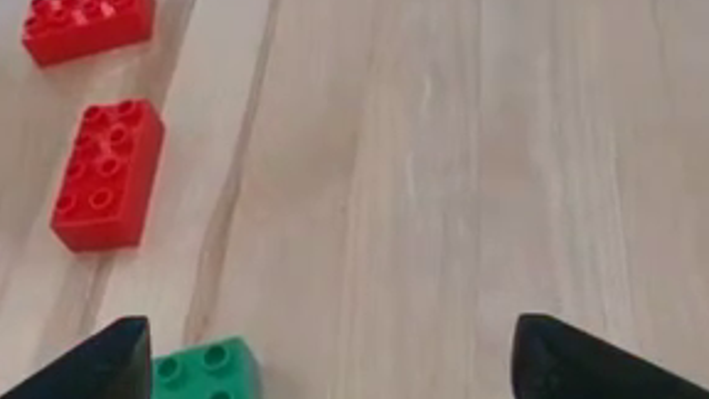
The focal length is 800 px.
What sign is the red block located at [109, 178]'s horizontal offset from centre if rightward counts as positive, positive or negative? negative
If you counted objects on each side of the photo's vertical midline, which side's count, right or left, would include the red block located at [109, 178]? left
